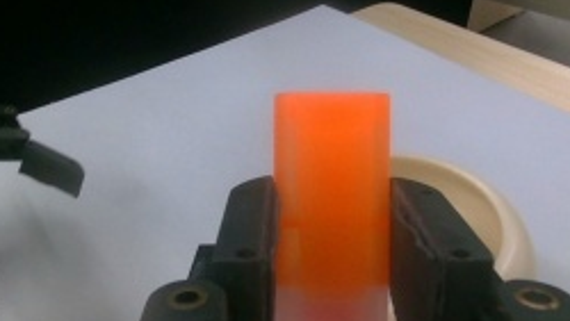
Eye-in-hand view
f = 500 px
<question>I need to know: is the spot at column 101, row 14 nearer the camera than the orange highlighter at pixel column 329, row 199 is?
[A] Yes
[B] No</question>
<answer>[B] No</answer>
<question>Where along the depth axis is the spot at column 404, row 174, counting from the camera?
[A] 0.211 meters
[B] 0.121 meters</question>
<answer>[A] 0.211 meters</answer>
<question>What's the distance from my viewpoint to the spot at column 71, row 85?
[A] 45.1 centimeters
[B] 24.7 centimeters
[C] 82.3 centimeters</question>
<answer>[C] 82.3 centimeters</answer>
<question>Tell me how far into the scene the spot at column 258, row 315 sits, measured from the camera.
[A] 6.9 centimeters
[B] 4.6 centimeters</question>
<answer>[A] 6.9 centimeters</answer>
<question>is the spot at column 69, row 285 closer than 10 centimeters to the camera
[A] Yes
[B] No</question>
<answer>[B] No</answer>
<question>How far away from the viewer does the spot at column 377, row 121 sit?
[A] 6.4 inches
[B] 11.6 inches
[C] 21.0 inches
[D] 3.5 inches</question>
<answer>[D] 3.5 inches</answer>
